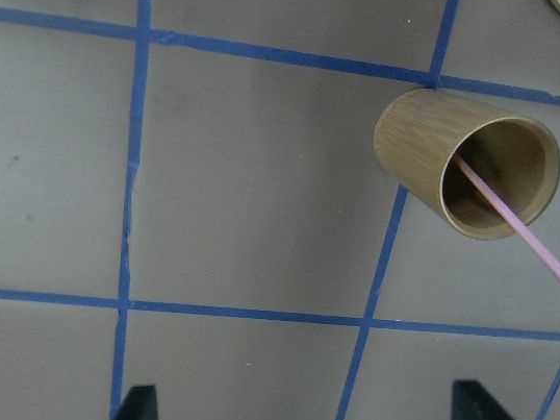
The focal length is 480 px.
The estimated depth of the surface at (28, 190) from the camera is 39.7 centimetres.
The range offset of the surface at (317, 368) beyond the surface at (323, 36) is 11.1 centimetres.
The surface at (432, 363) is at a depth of 51.3 centimetres.
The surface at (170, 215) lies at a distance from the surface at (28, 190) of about 11.8 centimetres.
